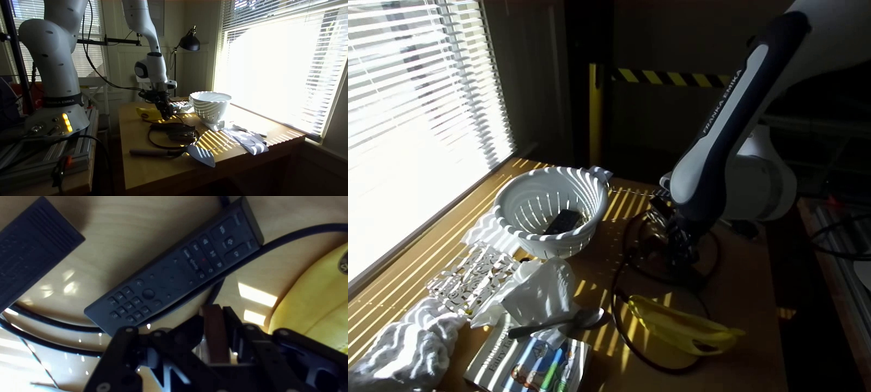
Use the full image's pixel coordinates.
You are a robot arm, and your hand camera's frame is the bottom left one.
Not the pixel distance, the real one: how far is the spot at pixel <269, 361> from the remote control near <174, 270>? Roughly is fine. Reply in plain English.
Going straight from the spot at pixel <269, 361> to the remote control near <174, 270> covers 11 cm.
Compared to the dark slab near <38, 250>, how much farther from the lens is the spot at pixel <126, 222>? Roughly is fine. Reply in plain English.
Depth-wise, the spot at pixel <126, 222> exceeds the dark slab near <38, 250> by 3 cm.
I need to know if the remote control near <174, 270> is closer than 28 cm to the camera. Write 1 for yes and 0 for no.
1
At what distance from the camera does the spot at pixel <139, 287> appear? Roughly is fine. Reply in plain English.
The camera's distance to the spot at pixel <139, 287> comes out to 18 cm.
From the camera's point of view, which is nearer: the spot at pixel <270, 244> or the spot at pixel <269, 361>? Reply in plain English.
In the depth comparison of the spot at pixel <270, 244> and the spot at pixel <269, 361>, the closer one is the spot at pixel <269, 361>.
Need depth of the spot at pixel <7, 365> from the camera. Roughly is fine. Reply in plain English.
The scene depth at the spot at pixel <7, 365> is 25 cm.
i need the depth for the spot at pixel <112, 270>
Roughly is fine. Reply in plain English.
The scene depth at the spot at pixel <112, 270> is 20 cm.
